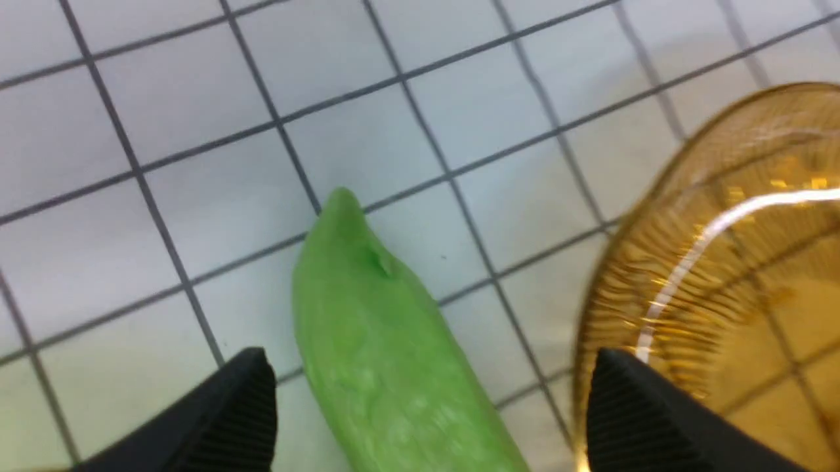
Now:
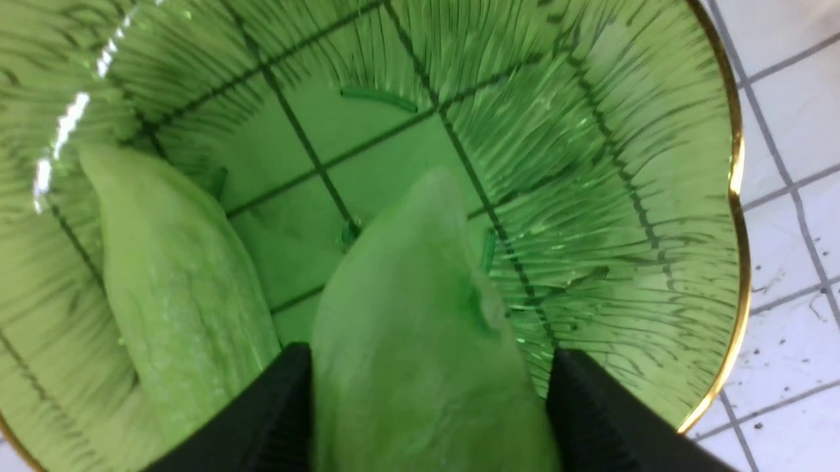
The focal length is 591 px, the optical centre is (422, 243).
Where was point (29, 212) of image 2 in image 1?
out of view
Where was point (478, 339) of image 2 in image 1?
moved
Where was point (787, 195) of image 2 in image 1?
out of view
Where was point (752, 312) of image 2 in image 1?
out of view
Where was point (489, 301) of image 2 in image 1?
moved
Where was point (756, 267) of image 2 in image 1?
out of view
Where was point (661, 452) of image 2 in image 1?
on the gripper
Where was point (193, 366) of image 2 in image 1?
out of view
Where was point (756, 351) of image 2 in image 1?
out of view
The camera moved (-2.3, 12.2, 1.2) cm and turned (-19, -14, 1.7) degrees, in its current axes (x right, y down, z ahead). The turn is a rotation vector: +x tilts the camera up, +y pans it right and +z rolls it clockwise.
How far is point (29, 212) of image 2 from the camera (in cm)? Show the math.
In image 1: out of view, so can't triangulate
Depth ≈ 21.1 cm
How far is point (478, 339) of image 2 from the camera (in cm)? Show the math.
In image 1: it moved, so can't triangulate
Depth ≈ 9.7 cm
